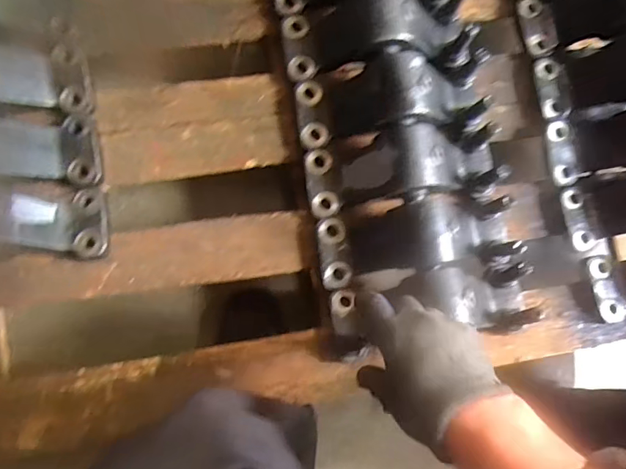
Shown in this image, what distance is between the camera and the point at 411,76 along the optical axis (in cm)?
52.6

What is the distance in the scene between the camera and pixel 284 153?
0.60 meters

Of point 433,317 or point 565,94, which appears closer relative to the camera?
point 433,317

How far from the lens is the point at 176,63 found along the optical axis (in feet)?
1.99

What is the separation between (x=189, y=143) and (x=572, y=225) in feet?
1.57

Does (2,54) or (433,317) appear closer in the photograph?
(433,317)

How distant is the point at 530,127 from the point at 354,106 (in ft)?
0.77

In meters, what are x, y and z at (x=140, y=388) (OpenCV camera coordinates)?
(-0.190, 0.170, 0.547)

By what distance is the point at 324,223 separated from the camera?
1.854ft

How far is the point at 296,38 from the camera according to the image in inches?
23.29

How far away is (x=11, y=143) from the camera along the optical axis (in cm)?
53.6

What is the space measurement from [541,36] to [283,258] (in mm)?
432

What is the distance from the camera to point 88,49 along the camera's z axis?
59.1 cm

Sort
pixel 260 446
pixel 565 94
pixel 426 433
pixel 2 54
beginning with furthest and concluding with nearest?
pixel 565 94 > pixel 2 54 > pixel 426 433 > pixel 260 446

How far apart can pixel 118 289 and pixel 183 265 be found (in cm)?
7.4

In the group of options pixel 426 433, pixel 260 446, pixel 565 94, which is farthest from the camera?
pixel 565 94

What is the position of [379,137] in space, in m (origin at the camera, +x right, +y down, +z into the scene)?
(0.075, -0.109, 0.542)

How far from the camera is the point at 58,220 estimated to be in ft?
1.80

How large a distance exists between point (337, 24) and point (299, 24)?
0.05 metres

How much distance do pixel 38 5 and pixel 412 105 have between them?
435 mm

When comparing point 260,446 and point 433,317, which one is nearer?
point 260,446

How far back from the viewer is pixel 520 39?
2.021ft

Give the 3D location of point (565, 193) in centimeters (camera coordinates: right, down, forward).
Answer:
(31.3, -5.1, 58.7)
